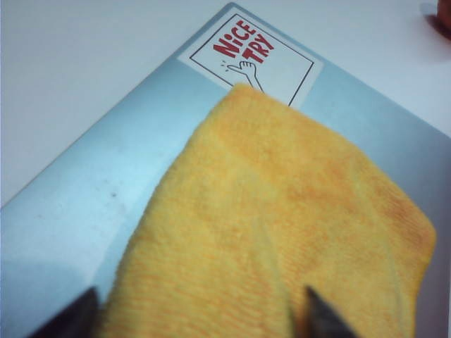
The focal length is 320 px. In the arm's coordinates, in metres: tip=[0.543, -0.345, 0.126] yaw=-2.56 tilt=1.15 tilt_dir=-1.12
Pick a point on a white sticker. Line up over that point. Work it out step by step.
White sticker: pixel (247, 55)
Where the gripper would land: (186, 313)
Gap right in the image: about 0.030 m
Gap up in the image: about 0.188 m
Image right, in the arm's axes = (cos(yaw), sin(yaw)) = (cos(-2.56), sin(-2.56)) = (-0.836, -0.549)
Image up, in the arm's axes = (-sin(yaw), cos(yaw)) = (0.549, -0.836)
Move = gap right * image right + gap up * image up = 0.030 * (-0.836, -0.549) + 0.188 * (0.549, -0.836) = (0.078, -0.174) m
Target = tip + move = (0.543, -0.345) + (0.078, -0.174) = (0.621, -0.519) m
Distance to move = sqrt(0.078^2 + (-0.174)^2) = 0.191 m
Lined up before moving (within 0.02 m)? 0.191 >= 0.02, so no
